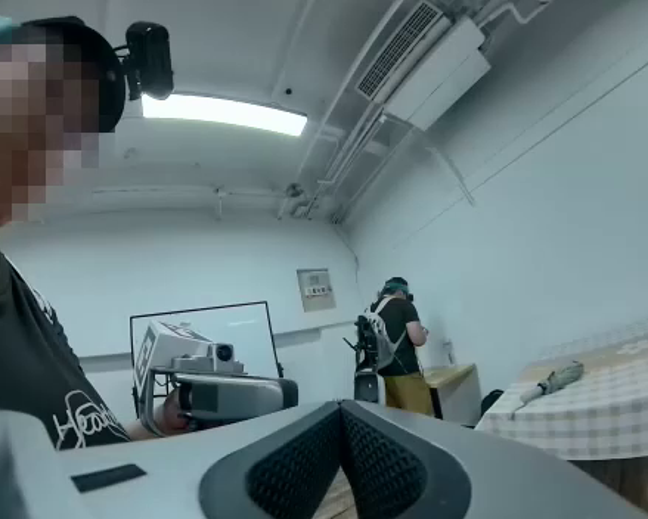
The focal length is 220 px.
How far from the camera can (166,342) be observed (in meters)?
0.18

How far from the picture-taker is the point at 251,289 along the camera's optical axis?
242.3cm

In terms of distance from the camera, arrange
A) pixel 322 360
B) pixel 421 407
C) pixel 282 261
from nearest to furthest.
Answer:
pixel 421 407
pixel 322 360
pixel 282 261

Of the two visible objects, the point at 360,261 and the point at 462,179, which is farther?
the point at 360,261

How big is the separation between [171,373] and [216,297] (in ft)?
7.56

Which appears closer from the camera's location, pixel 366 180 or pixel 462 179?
pixel 462 179

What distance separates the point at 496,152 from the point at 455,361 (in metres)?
1.88

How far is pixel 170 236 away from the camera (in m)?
2.27

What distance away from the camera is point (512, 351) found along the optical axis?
128.9cm

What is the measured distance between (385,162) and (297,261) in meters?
1.59

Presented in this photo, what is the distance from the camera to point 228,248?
251.0 centimetres

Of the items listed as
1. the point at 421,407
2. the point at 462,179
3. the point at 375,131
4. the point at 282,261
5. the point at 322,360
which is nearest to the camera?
the point at 421,407

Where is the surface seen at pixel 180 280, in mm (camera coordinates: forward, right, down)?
(2143, -1501, 189)

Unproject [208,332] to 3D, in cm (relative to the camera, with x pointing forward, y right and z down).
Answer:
(168.4, -96.1, 58.0)

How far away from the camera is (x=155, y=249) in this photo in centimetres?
214.5

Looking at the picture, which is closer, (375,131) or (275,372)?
(275,372)

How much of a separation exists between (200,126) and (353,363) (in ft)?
10.16

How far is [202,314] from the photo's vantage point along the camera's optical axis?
1720 mm

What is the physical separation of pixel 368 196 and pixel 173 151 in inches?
91.44

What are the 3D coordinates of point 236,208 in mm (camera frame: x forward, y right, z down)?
(2770, -1100, -657)

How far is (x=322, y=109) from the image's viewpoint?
6.932 feet

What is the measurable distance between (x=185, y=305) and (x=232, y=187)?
4.438 ft

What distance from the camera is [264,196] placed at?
8.904 feet
